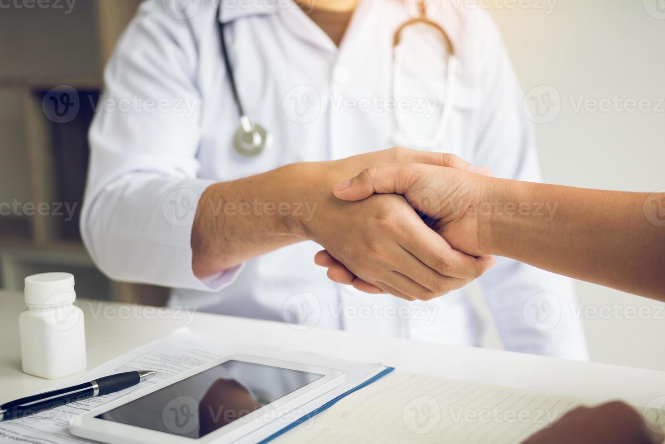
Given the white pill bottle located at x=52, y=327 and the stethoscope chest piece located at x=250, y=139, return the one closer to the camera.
the white pill bottle
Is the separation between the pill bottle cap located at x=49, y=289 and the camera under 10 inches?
no
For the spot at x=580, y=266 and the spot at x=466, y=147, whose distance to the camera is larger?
the spot at x=466, y=147
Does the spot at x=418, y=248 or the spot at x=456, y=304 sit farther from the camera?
the spot at x=456, y=304
